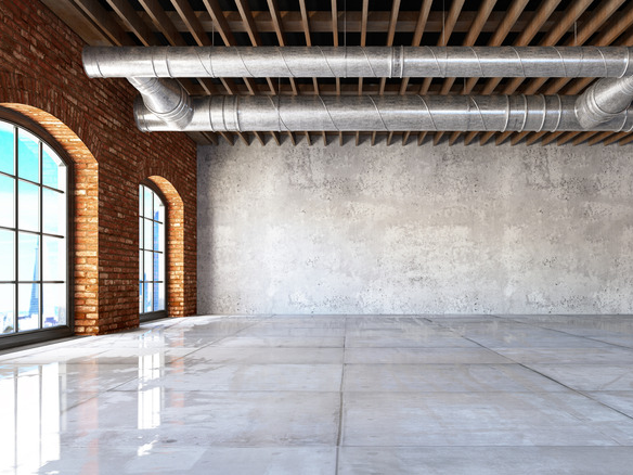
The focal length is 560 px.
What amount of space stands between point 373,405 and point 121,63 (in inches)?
202

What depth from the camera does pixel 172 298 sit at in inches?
450

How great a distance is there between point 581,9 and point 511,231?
636cm

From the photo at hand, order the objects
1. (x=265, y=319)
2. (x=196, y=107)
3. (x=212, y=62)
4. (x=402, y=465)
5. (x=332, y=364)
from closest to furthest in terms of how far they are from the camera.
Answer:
(x=402, y=465), (x=332, y=364), (x=212, y=62), (x=196, y=107), (x=265, y=319)

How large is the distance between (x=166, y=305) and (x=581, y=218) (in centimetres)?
882

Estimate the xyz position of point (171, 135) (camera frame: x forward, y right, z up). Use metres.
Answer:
(10.67, -2.69, 1.91)

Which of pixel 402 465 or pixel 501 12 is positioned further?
pixel 501 12

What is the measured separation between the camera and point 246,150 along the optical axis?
1223cm

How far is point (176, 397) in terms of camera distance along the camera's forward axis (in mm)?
3747

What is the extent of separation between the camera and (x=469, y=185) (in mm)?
11873

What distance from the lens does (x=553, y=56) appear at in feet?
20.5

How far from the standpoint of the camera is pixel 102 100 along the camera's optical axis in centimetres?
784

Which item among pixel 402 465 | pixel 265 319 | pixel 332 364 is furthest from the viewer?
pixel 265 319

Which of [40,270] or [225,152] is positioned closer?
[40,270]

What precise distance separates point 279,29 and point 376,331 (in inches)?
168

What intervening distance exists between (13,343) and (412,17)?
594 cm

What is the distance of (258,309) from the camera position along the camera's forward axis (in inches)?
476

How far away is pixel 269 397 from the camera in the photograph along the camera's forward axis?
3738 mm

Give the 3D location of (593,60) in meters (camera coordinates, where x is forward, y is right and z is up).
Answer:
(6.24, 3.15, 2.02)

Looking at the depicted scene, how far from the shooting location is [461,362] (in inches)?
200

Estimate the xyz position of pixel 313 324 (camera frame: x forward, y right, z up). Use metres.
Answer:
(9.30, -0.04, -1.44)

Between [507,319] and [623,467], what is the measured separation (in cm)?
837

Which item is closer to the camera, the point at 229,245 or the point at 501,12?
the point at 501,12
